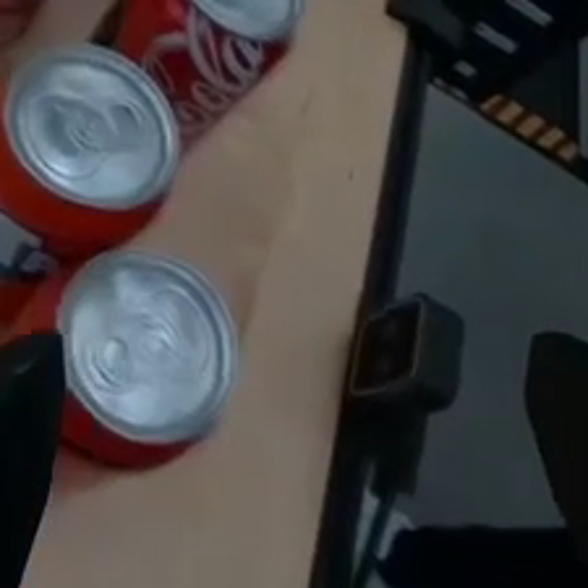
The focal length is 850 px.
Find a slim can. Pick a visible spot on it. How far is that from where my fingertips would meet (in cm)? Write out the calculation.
Where the fingertips would meet: pixel (303, 376), depth ≈ 11.0 cm
Slim can: pixel (134, 312), depth ≈ 23.7 cm
Ahead = object depth - fingertip depth = 23.7 - 11.0 = 12.7 cm
Right of the fingertips ≈ -3.5 cm
Down from the fingertips ≈ 0.4 cm
Distance = sqrt(ahead^2 + right^2 + down^2) = sqrt(12.7^2 + (-3.5)^2 + 0.4^2) = 13.2 cm
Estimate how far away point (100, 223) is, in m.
0.246
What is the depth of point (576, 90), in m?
2.075
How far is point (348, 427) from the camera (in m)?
0.400
